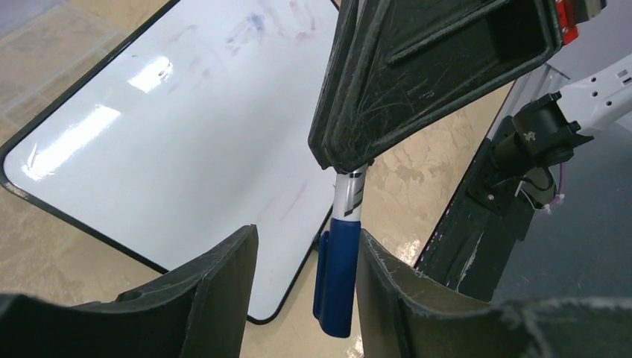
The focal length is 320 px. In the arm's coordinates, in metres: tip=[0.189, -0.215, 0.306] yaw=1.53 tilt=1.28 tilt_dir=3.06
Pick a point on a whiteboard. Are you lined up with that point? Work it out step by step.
Whiteboard: pixel (168, 156)
Going straight down, the gripper lands at: (281, 293)
Offset right in the picture: about -0.121 m
Offset up in the picture: about 0.112 m
Picture right, in the arm's axes = (cos(yaw), sin(yaw)) = (cos(1.53), sin(1.53)) = (0.041, 0.999)
Picture up, in the arm's axes = (-sin(yaw), cos(yaw)) = (-0.999, 0.041)
Move = offset right * picture right + offset up * picture up = -0.121 * (0.041, 0.999) + 0.112 * (-0.999, 0.041) = (-0.117, -0.116) m
Target = tip + move = (0.189, -0.215) + (-0.117, -0.116) = (0.072, -0.331) m
Length of the move = sqrt((-0.117)^2 + (-0.116)^2) = 0.165 m
Lined up (within 0.02 m)? 0.165 >= 0.02, so no
